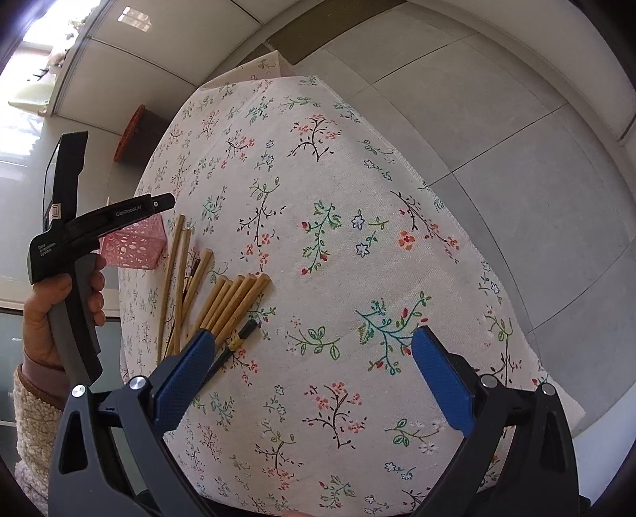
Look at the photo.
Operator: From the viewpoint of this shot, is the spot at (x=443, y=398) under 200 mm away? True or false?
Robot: true
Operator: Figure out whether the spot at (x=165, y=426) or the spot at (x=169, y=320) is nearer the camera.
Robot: the spot at (x=165, y=426)
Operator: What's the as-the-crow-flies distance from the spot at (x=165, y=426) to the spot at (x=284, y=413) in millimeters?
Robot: 135 mm
